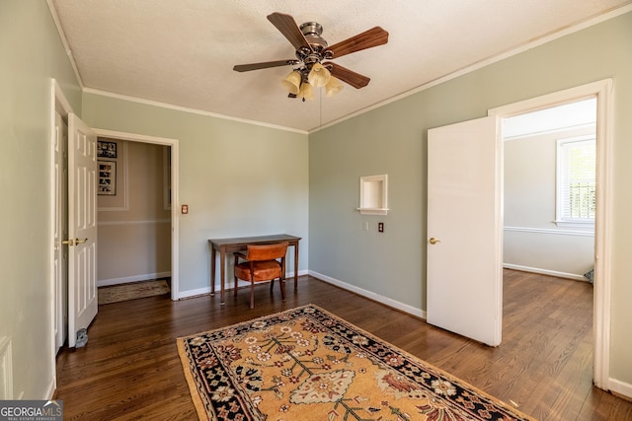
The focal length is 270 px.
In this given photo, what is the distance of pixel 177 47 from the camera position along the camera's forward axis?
2.25 meters

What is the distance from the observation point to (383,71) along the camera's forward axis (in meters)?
2.64

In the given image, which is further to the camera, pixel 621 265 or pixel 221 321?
pixel 221 321

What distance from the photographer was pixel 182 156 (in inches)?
143

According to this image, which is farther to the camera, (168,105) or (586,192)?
(586,192)

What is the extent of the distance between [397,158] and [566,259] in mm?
3840

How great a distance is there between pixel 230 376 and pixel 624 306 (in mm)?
2726

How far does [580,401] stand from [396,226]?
2000 millimetres

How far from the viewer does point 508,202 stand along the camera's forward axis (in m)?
5.35

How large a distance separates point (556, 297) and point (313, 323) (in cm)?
339

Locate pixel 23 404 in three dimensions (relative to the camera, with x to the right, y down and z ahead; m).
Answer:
(-1.33, 0.88, 1.22)

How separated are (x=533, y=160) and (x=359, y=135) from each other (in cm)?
361

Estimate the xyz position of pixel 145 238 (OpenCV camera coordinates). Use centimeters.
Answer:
(-292, 47, 463)

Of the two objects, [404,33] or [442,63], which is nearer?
[404,33]

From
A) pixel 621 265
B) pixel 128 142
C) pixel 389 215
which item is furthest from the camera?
pixel 128 142

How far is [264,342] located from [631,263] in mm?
2747

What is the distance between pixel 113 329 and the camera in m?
2.71

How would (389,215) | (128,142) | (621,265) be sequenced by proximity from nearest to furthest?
1. (621,265)
2. (389,215)
3. (128,142)

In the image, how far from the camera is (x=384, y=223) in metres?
3.44

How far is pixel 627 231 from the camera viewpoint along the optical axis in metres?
1.76

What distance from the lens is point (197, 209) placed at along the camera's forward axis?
3775 millimetres

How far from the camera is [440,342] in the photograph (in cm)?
250

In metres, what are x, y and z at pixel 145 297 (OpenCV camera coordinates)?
(-2.34, 1.19, 3.70)
